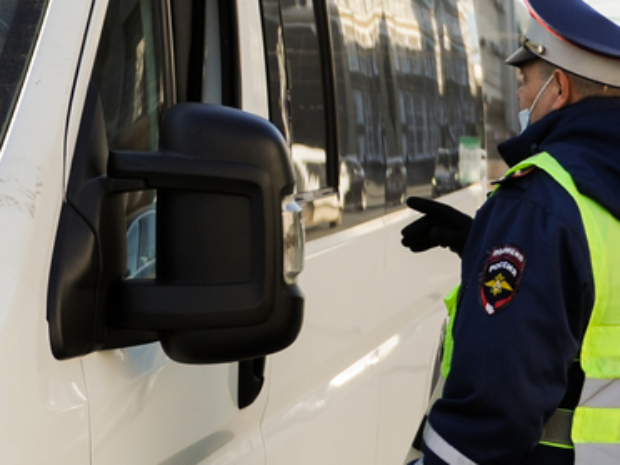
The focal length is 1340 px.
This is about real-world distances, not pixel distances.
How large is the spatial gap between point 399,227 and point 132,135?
2.05 metres

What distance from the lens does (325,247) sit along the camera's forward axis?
3376mm

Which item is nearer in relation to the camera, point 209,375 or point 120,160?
point 120,160

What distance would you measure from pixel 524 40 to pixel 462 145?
106 inches

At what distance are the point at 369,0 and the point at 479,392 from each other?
1.81m

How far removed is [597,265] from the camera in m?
2.64

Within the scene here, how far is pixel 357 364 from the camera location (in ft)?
12.7

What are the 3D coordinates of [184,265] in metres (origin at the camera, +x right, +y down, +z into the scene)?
(-0.19, 0.05, 2.03)

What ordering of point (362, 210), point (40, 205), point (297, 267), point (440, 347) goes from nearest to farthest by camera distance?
1. point (40, 205)
2. point (297, 267)
3. point (362, 210)
4. point (440, 347)

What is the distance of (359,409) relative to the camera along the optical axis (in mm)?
3864

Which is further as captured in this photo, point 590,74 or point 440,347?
point 440,347

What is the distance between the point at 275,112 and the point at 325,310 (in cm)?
62

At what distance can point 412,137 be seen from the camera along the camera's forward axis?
15.0 feet

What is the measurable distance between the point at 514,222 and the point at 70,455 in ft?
3.43

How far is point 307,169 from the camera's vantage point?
10.9ft

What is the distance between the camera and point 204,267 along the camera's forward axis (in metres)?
2.03

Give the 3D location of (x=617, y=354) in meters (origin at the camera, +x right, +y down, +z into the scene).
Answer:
(0.61, 0.24, 2.71)

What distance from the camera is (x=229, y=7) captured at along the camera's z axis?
9.10 ft

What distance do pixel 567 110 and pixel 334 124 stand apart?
88cm

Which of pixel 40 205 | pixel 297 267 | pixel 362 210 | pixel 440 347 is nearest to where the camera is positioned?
pixel 40 205

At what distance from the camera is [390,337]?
4349mm

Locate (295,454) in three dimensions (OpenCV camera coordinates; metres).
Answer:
(-0.03, 0.53, 3.21)
